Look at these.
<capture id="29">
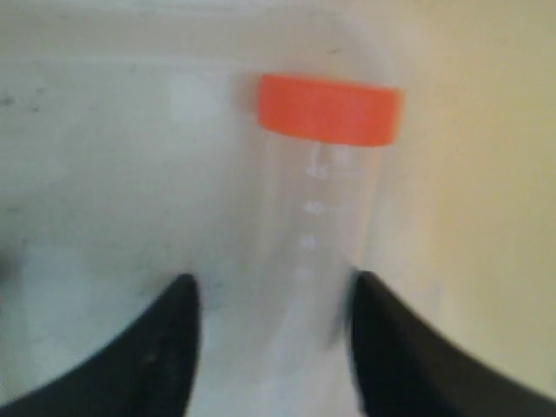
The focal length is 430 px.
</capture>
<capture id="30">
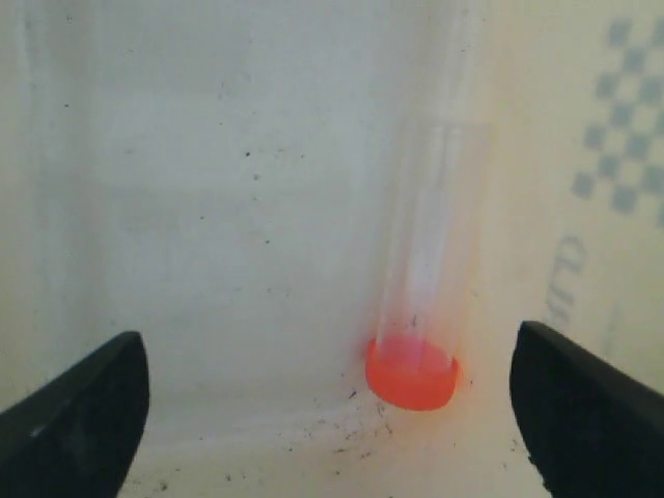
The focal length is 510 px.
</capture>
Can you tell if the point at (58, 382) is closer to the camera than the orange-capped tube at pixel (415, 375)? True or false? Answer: True
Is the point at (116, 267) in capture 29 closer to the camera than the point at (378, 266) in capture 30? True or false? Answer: True
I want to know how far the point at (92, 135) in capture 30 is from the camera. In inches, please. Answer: 6.3 inches
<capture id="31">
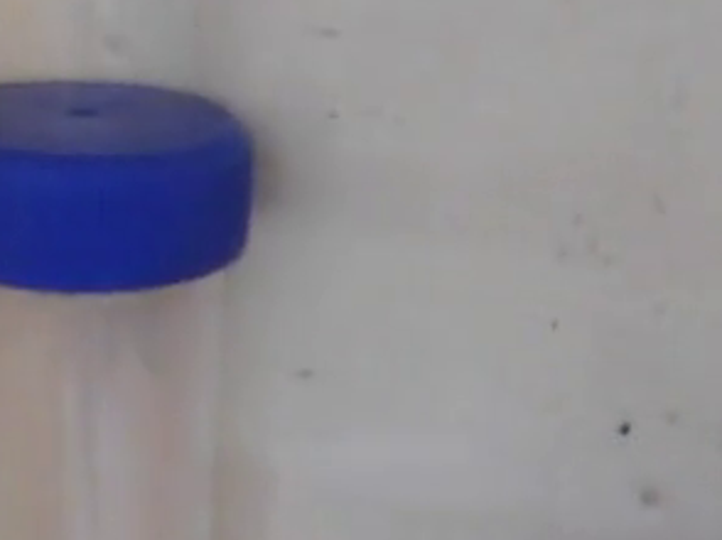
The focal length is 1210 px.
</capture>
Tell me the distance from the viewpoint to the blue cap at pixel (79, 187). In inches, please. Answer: 4.4 inches
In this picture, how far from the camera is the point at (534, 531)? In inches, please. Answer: 5.4 inches
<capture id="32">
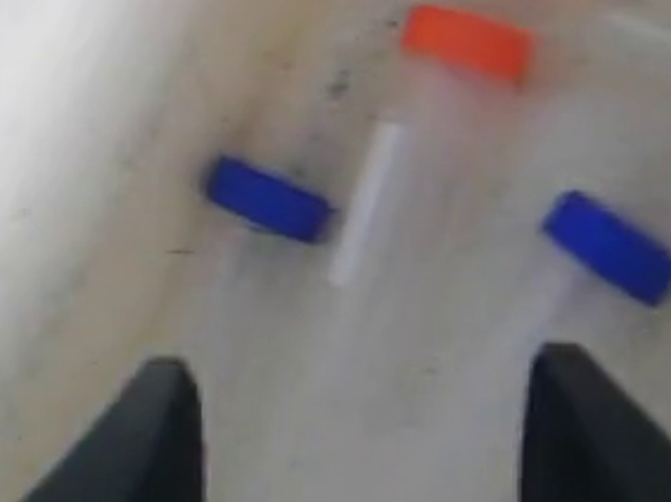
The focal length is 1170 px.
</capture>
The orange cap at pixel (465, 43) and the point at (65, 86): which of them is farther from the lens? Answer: The orange cap at pixel (465, 43)
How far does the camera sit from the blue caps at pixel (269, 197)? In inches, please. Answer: 12.7 inches
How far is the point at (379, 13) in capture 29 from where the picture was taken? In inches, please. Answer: 4.4 inches
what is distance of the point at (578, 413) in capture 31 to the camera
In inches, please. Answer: 5.2 inches
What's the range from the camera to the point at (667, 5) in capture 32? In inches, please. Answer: 11.3 inches
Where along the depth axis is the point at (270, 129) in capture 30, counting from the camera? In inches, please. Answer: 6.7 inches
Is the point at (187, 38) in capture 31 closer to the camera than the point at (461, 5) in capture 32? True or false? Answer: True
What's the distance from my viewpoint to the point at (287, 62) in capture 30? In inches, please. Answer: 6.5 inches
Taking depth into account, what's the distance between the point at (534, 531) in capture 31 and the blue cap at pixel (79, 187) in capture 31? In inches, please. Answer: 2.5 inches
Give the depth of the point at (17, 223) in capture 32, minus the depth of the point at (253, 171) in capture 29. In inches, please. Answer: 6.1 inches
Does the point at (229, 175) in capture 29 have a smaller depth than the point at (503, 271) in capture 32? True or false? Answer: True
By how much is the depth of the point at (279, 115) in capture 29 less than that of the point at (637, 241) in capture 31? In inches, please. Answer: 1.0 inches
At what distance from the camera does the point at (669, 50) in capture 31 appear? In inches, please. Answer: 4.7 inches
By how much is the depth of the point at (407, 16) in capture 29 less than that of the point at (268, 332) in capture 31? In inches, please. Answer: 1.1 inches
